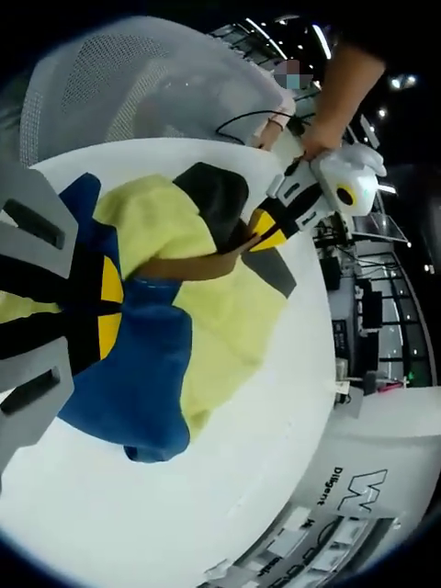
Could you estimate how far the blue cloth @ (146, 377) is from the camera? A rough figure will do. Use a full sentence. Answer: The blue cloth @ (146, 377) is at a depth of 11 centimeters.
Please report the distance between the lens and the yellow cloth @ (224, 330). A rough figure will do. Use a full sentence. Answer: In this image, the depth of the yellow cloth @ (224, 330) is roughly 20 centimeters.
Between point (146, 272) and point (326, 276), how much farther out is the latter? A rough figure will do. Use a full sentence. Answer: Subtracting the depth of point (146, 272) from that of point (326, 276) gives 219 centimeters.
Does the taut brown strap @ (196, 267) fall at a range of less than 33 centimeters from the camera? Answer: yes
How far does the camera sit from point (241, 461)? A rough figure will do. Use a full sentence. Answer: Relative to the camera, point (241, 461) sits at a depth of 24 centimeters.
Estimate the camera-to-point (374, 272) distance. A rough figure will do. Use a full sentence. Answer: In this image, the depth of point (374, 272) is roughly 417 centimeters.
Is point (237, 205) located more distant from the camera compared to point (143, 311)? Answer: yes
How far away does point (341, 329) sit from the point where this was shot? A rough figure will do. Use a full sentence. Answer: The z-distance from the camera to point (341, 329) is 185 centimeters.
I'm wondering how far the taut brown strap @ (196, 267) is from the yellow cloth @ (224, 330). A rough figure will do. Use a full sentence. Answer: The real-world distance between the yellow cloth @ (224, 330) and the taut brown strap @ (196, 267) is approximately 7 centimeters.
